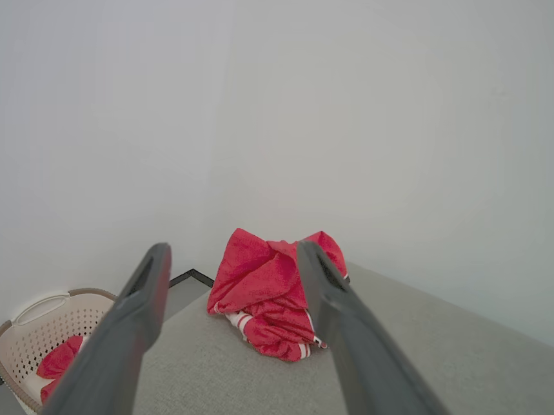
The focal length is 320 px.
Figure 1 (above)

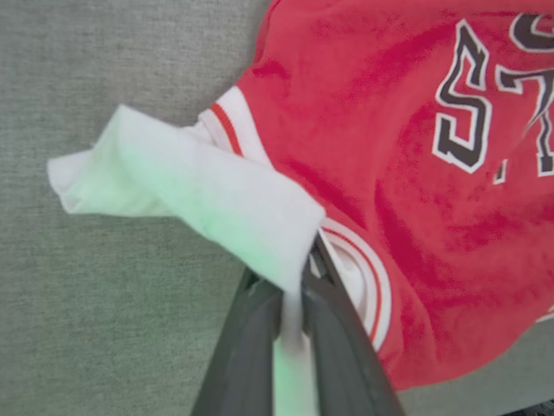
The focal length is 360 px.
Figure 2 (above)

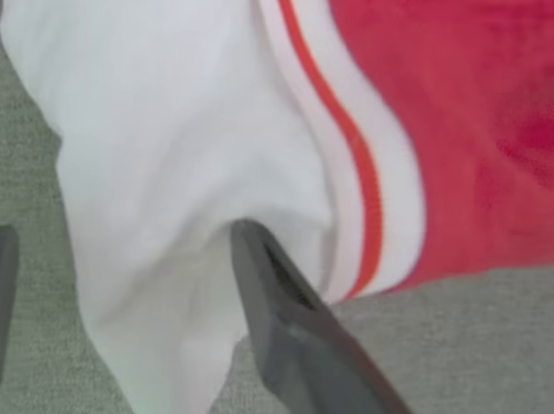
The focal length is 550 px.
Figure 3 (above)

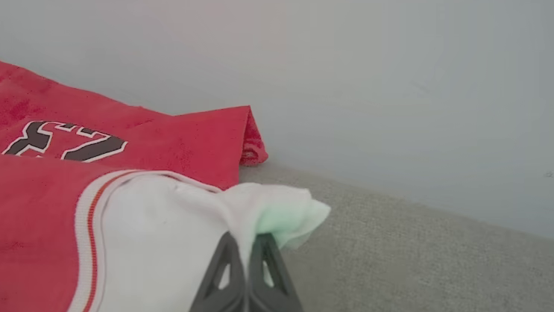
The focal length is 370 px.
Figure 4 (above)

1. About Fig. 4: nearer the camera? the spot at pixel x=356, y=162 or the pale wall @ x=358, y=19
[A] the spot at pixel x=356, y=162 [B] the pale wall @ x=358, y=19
[B] the pale wall @ x=358, y=19
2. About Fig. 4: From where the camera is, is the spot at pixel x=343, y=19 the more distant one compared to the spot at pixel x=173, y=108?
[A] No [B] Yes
[A] No
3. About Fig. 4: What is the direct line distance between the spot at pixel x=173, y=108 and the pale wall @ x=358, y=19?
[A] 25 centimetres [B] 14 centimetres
[A] 25 centimetres
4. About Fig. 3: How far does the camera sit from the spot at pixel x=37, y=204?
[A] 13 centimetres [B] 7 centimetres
[A] 13 centimetres
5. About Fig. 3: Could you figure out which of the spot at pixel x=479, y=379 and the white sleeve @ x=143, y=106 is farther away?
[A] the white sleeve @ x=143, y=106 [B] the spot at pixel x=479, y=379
[B] the spot at pixel x=479, y=379
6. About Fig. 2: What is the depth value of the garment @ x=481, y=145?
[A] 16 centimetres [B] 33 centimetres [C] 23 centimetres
[A] 16 centimetres
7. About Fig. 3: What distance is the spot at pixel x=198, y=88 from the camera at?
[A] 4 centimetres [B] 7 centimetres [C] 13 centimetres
[C] 13 centimetres
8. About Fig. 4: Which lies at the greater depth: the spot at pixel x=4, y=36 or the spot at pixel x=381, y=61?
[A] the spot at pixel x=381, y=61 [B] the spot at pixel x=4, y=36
[B] the spot at pixel x=4, y=36
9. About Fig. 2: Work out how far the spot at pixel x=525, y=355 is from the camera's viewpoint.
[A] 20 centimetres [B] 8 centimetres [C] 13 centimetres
[A] 20 centimetres
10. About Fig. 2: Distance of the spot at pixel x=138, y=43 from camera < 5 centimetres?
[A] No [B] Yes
[A] No
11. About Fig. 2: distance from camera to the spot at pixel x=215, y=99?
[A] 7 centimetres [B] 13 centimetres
[B] 13 centimetres
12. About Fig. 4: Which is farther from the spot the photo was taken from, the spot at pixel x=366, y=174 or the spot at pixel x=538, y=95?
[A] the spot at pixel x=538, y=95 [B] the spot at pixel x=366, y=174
[B] the spot at pixel x=366, y=174
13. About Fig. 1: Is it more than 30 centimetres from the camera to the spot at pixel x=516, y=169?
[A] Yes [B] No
[A] Yes
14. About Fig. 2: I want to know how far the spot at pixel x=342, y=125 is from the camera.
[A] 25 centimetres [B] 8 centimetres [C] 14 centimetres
[C] 14 centimetres
